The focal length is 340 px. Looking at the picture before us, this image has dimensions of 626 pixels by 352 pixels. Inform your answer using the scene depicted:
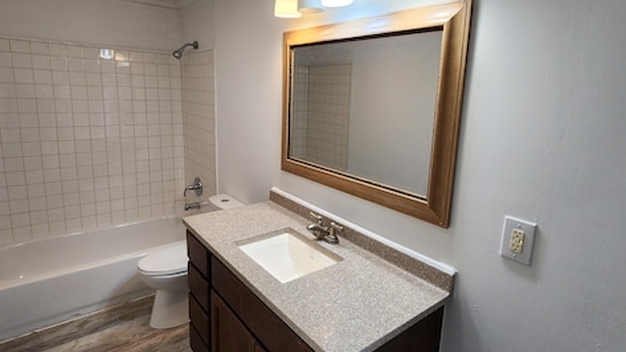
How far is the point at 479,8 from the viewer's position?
3.37 feet

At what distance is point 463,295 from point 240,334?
2.83 feet

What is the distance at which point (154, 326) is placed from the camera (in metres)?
2.30

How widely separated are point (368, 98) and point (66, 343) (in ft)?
7.61

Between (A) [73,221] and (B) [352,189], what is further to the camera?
(A) [73,221]

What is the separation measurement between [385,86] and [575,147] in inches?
27.7

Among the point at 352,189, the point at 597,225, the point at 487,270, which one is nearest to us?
the point at 597,225

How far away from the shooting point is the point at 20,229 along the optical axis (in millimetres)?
2716

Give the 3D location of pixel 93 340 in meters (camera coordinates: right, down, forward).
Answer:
(-1.35, 1.01, 2.19)

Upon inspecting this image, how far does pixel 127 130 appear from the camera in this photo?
301 cm

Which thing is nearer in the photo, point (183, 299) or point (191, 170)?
point (183, 299)

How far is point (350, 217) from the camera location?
63.0 inches

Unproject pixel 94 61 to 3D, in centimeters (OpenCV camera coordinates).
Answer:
(-177, -94, 275)

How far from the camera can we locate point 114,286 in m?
2.50

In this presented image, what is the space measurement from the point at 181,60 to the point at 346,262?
2550 millimetres

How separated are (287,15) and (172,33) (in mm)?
1978

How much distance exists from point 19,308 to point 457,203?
104 inches

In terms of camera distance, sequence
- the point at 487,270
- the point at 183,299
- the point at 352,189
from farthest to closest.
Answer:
the point at 183,299 → the point at 352,189 → the point at 487,270

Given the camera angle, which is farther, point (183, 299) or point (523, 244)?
point (183, 299)

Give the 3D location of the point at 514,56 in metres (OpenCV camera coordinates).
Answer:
(0.60, -0.36, 0.97)

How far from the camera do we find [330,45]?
1581 millimetres

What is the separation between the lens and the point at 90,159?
2.90 meters

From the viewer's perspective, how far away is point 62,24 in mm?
2567
